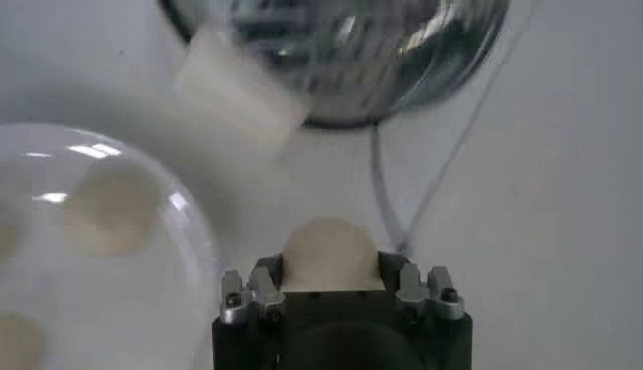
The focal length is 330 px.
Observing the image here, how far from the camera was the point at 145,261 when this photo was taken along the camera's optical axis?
1.226 feet

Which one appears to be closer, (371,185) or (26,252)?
(26,252)

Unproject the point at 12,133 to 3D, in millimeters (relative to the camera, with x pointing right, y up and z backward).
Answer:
(-293, 52, -310)

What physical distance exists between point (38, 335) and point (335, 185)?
0.372 m

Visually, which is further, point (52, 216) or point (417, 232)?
point (417, 232)

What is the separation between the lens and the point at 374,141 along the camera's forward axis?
20.17 inches

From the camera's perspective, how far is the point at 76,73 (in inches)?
13.70

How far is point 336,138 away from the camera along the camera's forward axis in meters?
0.484

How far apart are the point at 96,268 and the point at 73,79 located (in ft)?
0.660

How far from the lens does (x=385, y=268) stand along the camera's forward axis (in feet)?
0.718

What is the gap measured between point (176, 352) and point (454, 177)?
0.491m

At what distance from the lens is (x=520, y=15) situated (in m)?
0.650

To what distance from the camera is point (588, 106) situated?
0.718 m

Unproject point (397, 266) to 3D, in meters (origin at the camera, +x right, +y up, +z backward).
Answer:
(0.044, -0.048, -0.203)

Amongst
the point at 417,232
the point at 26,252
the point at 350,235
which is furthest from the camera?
the point at 417,232

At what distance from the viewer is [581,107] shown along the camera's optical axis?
712 mm

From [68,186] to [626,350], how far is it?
3.810 feet
